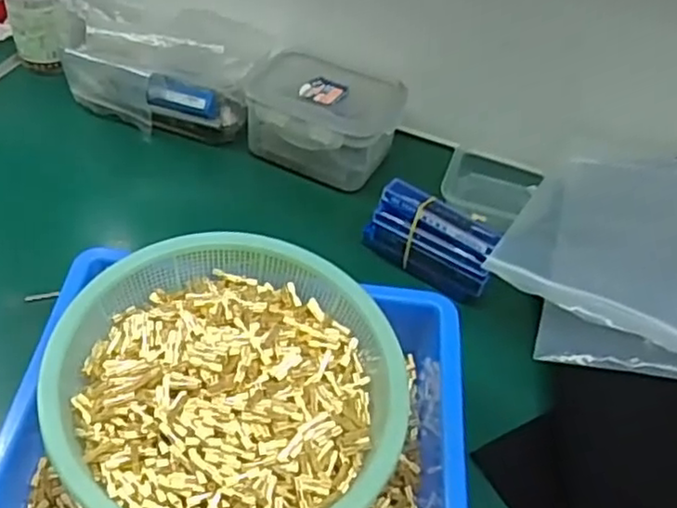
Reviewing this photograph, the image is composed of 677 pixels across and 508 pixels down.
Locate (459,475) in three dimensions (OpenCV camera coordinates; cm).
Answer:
(6.0, 11.3, 35.9)

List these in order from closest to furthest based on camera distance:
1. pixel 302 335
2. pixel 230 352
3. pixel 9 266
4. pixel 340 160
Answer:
pixel 230 352 → pixel 302 335 → pixel 9 266 → pixel 340 160

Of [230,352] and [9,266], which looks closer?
[230,352]

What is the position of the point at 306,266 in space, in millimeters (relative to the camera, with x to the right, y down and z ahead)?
(-20, 7, 406)

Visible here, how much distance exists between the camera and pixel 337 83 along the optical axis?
59.5cm

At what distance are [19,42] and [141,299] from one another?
1.319 ft

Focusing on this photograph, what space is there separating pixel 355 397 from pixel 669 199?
28.6 cm

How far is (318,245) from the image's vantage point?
593mm

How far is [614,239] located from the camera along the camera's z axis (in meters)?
0.508

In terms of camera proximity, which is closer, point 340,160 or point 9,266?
point 9,266

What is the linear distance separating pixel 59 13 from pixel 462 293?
0.441 metres

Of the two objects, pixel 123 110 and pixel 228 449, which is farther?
pixel 123 110

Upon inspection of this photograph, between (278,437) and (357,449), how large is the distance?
0.154ft

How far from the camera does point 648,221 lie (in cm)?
51.1

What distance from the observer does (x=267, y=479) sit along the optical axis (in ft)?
1.066

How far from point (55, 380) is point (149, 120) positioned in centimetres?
33.1

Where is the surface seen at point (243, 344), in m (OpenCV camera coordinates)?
(-0.052, 0.049, 0.363)

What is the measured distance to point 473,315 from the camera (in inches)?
20.77

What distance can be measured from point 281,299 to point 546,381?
0.632 ft

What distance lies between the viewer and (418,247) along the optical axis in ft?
1.688

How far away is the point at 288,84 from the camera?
0.587m

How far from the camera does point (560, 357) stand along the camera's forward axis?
1.465 feet

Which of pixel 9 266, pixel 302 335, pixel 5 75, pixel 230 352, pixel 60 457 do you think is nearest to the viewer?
pixel 60 457
